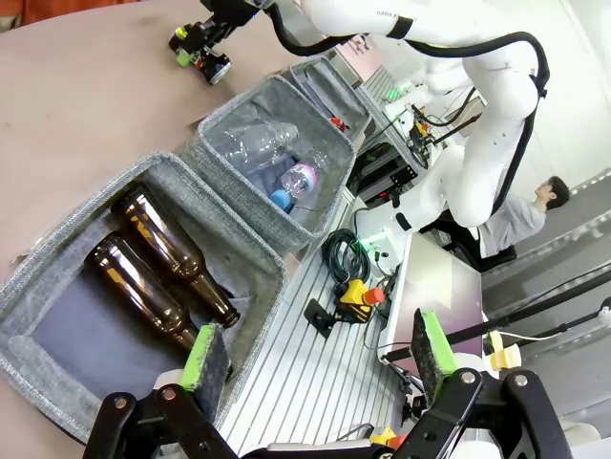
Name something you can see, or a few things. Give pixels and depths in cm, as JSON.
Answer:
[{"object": "Bottle basket", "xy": [78, 325], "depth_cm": 28.5}]

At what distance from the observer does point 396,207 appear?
941 millimetres

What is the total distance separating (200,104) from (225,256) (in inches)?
11.59

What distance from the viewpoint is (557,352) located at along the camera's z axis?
2.15 meters

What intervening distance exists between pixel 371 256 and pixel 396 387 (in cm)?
37.6

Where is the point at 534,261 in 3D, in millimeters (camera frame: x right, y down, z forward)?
(2264, 266, 2907)

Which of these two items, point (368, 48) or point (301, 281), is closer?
point (301, 281)

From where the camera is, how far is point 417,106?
180.3 centimetres

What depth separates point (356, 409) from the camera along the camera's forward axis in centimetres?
70.9

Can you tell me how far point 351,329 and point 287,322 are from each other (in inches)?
8.46

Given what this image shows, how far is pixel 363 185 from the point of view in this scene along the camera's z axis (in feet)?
7.67

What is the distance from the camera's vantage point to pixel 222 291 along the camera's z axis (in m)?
0.43

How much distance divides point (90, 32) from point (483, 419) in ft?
2.17

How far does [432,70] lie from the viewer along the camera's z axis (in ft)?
4.82

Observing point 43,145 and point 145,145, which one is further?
point 145,145

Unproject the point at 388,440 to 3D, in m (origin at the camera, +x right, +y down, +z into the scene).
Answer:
(0.181, 0.450, 0.653)

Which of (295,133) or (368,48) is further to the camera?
(368,48)

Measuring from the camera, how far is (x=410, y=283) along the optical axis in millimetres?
1001
